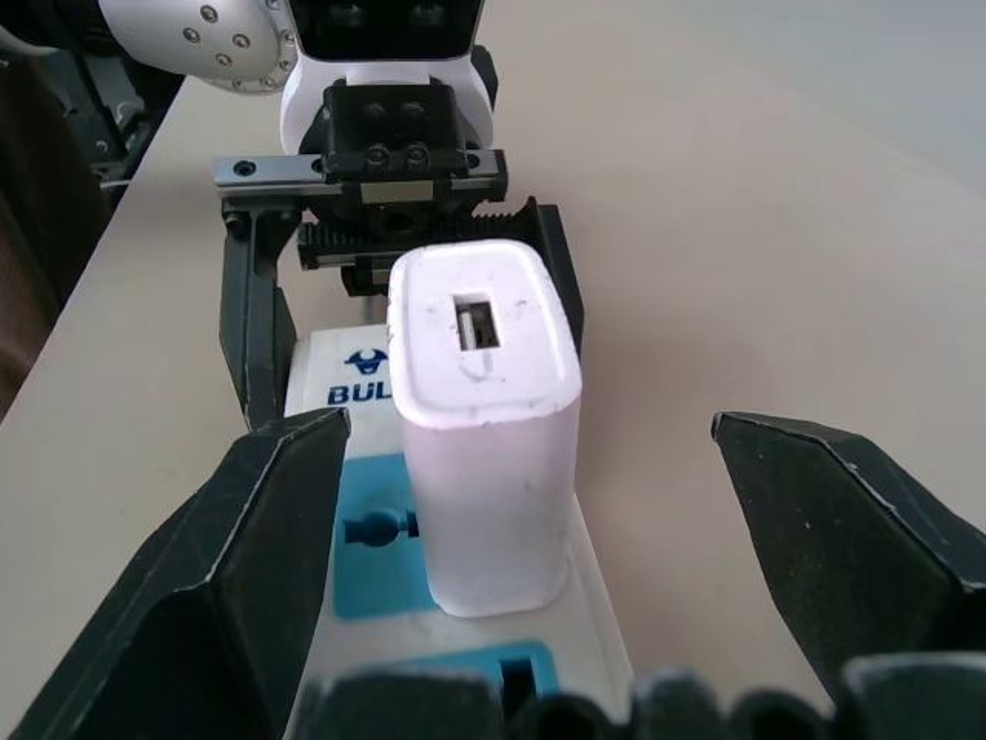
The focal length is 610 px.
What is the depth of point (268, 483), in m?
0.070
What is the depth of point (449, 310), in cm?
9.3
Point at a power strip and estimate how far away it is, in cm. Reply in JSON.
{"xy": [381, 617], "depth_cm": 10.1}
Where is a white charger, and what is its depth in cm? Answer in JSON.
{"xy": [484, 361], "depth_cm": 8.5}
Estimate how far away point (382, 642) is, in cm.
9.8
